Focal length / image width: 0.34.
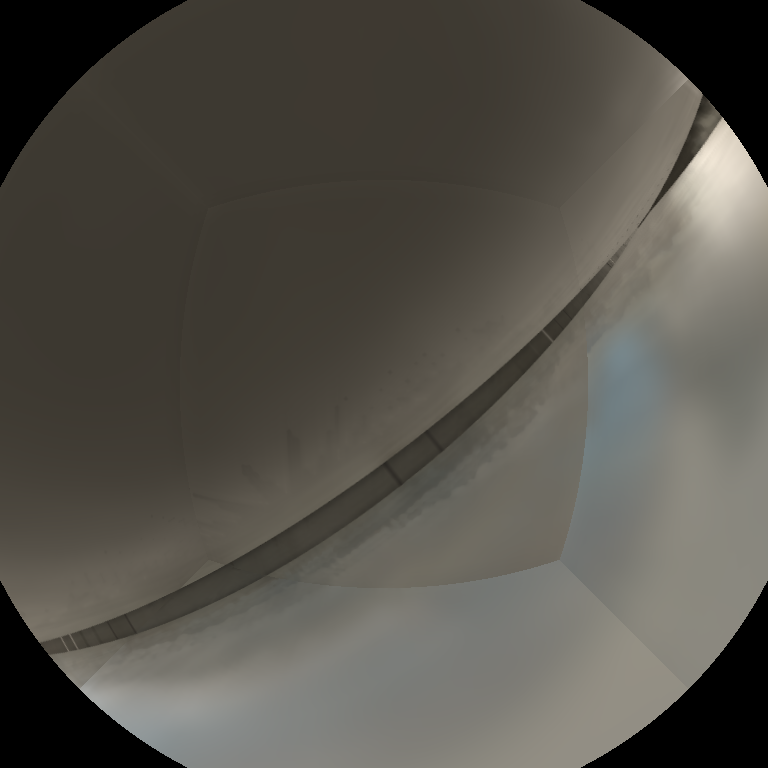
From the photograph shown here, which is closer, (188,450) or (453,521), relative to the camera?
(188,450)

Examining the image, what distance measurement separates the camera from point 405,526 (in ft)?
1.256

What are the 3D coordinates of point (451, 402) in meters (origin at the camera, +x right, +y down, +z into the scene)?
(0.258, 0.071, 0.970)

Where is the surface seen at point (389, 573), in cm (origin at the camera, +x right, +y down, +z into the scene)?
(0.6, 19.8, 22.2)

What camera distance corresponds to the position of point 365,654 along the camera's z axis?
9.7cm

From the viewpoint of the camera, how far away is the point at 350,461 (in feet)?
1.539

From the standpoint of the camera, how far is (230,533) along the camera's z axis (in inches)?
12.79

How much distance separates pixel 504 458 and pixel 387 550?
209 millimetres

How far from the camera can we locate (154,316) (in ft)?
0.151

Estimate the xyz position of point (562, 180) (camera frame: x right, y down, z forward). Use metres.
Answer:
(0.124, -0.141, 0.110)

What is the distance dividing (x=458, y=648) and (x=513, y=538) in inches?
3.34

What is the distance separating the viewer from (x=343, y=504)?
1189mm

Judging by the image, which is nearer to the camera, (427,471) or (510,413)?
(510,413)

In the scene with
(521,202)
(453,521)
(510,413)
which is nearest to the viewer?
(521,202)

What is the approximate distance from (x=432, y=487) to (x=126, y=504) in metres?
0.567

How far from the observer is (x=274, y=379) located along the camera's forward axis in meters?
0.107

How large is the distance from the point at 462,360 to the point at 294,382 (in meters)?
0.310

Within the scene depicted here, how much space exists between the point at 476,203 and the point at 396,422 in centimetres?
37.9

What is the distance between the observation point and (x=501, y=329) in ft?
1.332

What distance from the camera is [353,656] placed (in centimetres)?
9.9

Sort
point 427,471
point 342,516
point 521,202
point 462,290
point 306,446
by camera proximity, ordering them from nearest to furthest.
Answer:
point 521,202 < point 462,290 < point 306,446 < point 427,471 < point 342,516

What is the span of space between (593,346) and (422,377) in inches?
15.99
